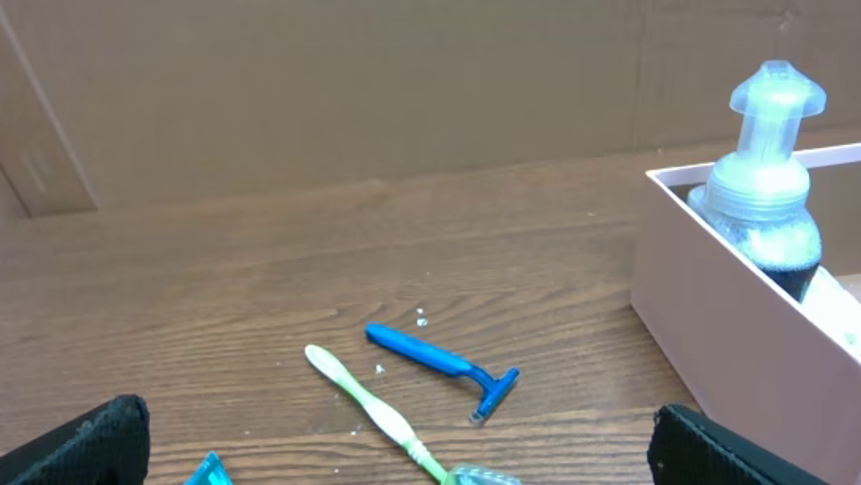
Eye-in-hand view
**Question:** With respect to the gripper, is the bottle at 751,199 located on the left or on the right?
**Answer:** right

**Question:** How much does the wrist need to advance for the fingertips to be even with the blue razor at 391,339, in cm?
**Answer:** Close to 21.5 centimeters.

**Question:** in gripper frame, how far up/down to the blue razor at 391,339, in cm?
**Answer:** The up/down move of the end effector in its own frame that lines it up with the blue razor at 391,339 is 14.3 centimeters down.

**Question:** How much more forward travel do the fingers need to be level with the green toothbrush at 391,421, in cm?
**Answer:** About 14.7 centimeters, forward only.

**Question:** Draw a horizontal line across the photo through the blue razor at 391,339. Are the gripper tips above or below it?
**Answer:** In the photo, the gripper tips are below the blue razor at 391,339.

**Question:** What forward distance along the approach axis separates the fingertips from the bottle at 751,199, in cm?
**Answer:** About 15.3 centimeters, forward only.

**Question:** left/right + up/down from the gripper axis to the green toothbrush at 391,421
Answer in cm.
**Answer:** You'd move 0.8 centimeters to the left and 15.0 centimeters down.

